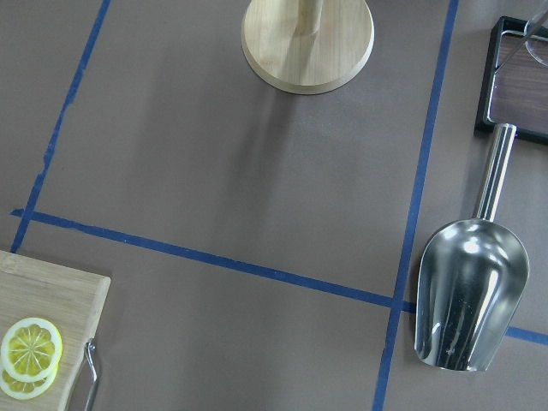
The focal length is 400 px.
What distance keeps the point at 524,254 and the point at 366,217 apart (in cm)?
14.7

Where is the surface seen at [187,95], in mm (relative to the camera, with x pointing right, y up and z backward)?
(-100, 123, -448)

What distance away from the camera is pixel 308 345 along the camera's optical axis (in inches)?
15.52

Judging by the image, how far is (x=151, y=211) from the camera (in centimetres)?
42.4

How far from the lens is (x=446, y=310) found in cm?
37.2

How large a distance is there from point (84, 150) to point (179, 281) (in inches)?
7.15

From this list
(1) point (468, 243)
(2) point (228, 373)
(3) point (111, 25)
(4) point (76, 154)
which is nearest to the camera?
(1) point (468, 243)

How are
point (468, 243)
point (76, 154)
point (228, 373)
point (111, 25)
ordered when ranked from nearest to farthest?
1. point (468, 243)
2. point (228, 373)
3. point (76, 154)
4. point (111, 25)

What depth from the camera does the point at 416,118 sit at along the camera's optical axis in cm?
43.7

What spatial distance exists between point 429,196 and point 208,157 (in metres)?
0.241

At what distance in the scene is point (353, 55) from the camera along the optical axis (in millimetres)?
441

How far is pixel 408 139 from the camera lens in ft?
1.419

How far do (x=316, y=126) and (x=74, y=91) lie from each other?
27.9 cm

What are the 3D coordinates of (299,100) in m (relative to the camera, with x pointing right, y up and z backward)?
(0.027, 0.116, -0.444)

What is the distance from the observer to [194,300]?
40.5 cm

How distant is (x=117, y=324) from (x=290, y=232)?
0.654ft

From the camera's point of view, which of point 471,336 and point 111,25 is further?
point 111,25

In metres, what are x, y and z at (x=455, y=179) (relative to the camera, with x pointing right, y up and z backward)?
(0.192, 0.027, -0.423)

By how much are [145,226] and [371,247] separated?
9.40 inches

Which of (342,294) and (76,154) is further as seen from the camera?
(76,154)

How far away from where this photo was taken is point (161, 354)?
1.297 ft

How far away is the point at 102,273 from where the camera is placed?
1.352 ft

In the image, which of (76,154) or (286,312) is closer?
(286,312)
